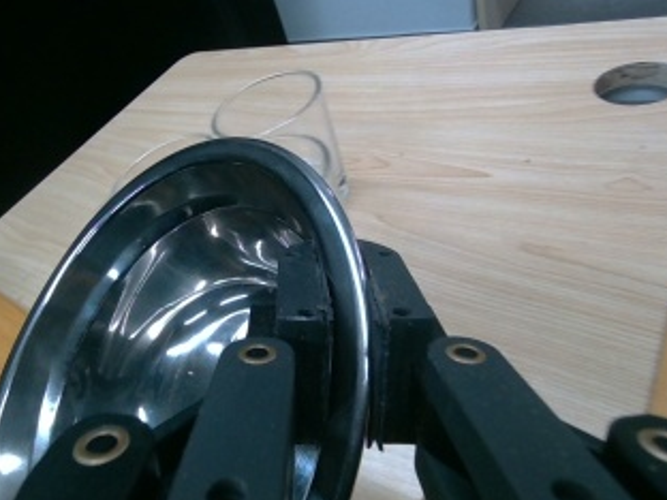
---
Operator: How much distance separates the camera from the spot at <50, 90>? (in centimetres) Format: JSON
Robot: {"estimate_cm": 123.0}
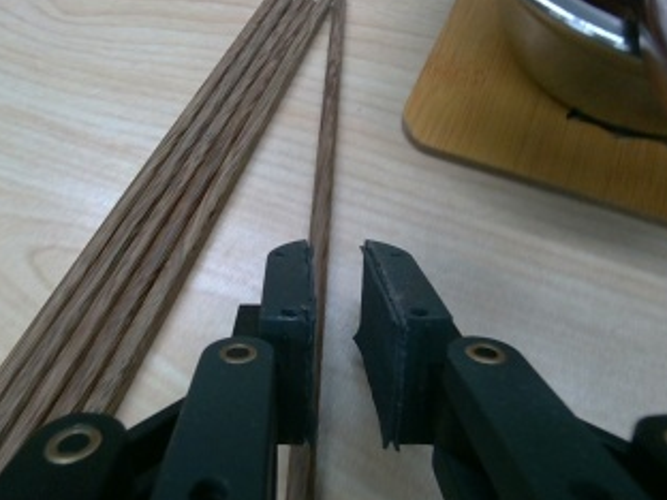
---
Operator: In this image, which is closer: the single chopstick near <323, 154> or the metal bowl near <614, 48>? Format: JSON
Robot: {"estimate": "metal bowl"}
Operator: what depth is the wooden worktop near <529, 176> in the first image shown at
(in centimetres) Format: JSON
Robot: {"estimate_cm": 29.6}
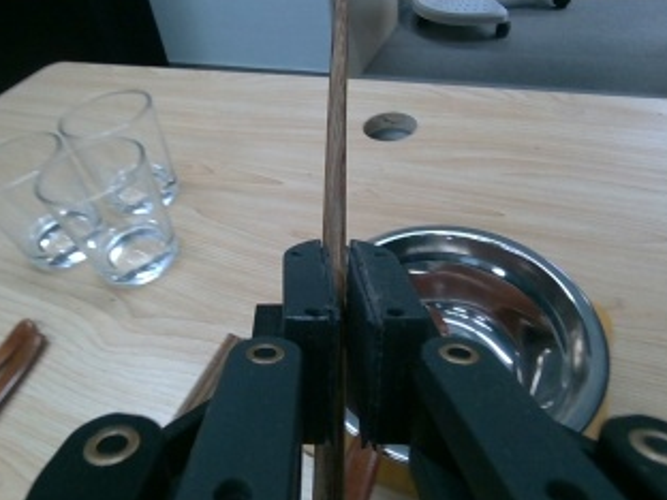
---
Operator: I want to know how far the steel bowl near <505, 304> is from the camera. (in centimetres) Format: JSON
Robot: {"estimate_cm": 25.6}
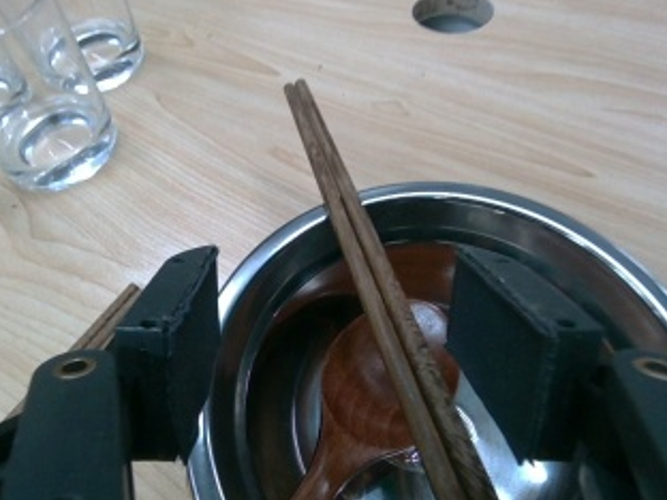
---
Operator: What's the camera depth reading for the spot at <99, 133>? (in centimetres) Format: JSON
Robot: {"estimate_cm": 23.5}
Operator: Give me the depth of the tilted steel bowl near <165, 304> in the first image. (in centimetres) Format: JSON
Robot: {"estimate_cm": 17.2}
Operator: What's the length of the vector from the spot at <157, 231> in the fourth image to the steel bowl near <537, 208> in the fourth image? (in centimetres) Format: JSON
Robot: {"estimate_cm": 16.2}
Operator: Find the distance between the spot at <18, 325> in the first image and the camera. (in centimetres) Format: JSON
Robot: {"estimate_cm": 33.8}
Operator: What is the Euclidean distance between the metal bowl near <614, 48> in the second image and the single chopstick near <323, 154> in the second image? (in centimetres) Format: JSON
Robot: {"estimate_cm": 7.6}
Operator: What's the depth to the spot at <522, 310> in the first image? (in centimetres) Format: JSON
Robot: {"estimate_cm": 23.7}
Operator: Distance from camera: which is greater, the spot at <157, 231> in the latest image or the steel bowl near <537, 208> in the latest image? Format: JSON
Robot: {"estimate": "spot at <157, 231> in the latest image"}
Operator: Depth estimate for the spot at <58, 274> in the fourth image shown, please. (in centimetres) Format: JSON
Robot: {"estimate_cm": 20.6}
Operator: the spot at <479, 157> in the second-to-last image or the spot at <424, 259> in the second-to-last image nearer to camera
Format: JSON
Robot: {"estimate": "spot at <424, 259> in the second-to-last image"}
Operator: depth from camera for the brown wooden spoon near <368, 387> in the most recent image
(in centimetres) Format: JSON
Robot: {"estimate_cm": 14.5}
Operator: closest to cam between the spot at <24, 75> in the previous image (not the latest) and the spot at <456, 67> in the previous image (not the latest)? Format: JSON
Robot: {"estimate": "spot at <24, 75> in the previous image (not the latest)"}
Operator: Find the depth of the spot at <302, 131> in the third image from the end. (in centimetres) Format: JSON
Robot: {"estimate_cm": 14.9}
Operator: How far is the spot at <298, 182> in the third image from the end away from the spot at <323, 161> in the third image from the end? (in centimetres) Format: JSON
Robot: {"estimate_cm": 1.0}
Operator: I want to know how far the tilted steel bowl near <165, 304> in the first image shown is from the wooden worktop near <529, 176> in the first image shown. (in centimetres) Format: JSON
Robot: {"estimate_cm": 23.1}
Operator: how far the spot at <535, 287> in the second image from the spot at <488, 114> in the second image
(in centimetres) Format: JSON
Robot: {"estimate_cm": 5.5}
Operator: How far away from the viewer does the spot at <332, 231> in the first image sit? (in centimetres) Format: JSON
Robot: {"estimate_cm": 9.3}
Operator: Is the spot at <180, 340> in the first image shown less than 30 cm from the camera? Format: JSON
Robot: {"estimate": true}
